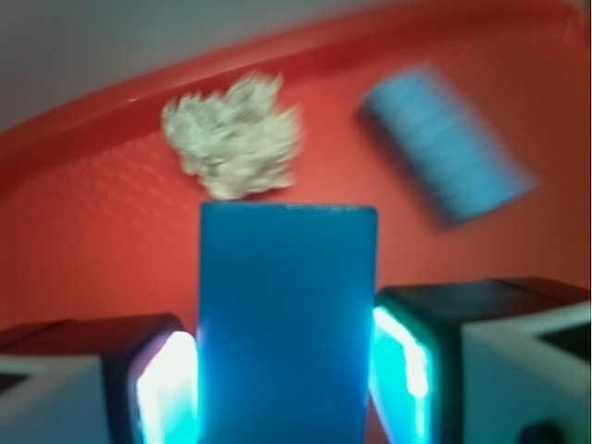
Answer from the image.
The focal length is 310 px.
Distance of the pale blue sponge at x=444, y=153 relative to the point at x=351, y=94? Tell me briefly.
That's roughly 50 millimeters.
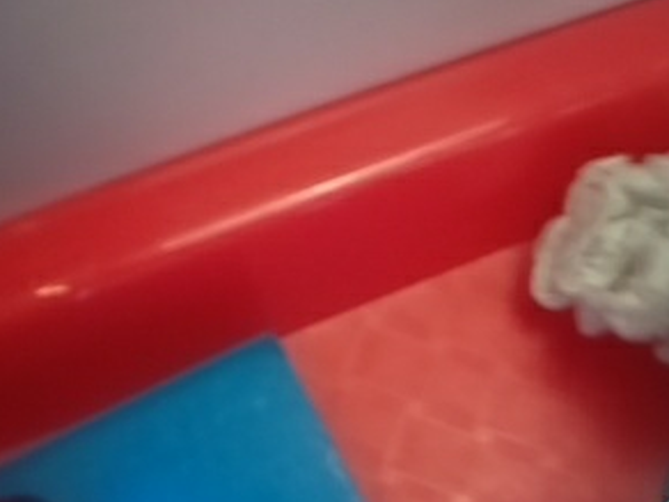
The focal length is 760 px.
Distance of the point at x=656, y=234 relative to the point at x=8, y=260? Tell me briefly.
That's roughly 64 millimeters.
